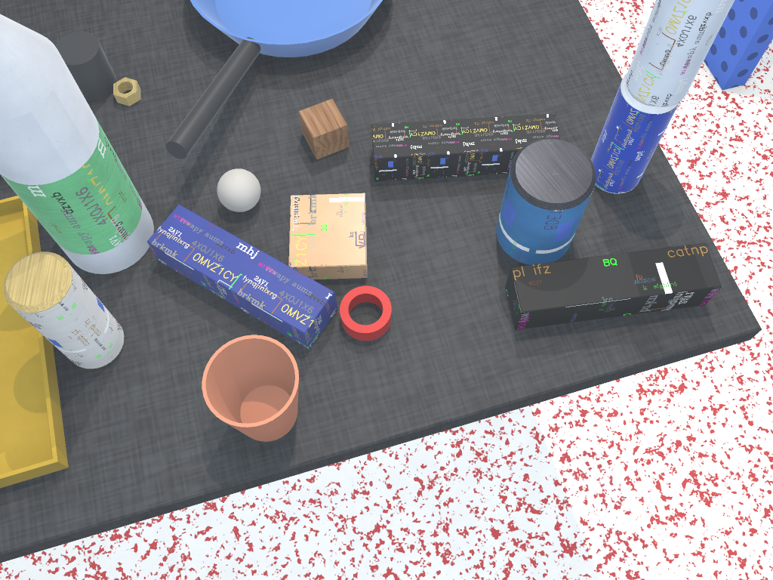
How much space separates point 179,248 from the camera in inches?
27.75

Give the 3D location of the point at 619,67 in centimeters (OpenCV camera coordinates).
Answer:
(55.4, -52.9, 180.4)

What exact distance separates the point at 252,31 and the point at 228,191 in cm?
24.2

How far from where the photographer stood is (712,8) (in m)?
0.548

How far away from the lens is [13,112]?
1.737ft

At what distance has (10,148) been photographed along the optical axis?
556 millimetres

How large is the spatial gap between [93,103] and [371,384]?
1.464ft

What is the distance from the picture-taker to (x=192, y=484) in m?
0.650

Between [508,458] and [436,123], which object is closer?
[436,123]

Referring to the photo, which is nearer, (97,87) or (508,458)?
(97,87)

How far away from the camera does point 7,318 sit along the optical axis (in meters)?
0.716

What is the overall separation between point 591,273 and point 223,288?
0.335 metres

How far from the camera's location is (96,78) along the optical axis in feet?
2.641

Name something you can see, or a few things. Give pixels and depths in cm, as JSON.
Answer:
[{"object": "nut", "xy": [124, 87], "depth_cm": 83.3}, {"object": "block", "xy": [324, 128], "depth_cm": 76.5}]

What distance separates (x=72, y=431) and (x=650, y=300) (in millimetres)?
530

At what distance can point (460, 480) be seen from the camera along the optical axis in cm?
138.7

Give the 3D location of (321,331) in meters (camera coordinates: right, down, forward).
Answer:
(-0.061, 0.038, 0.706)

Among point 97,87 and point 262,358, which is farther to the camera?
point 97,87
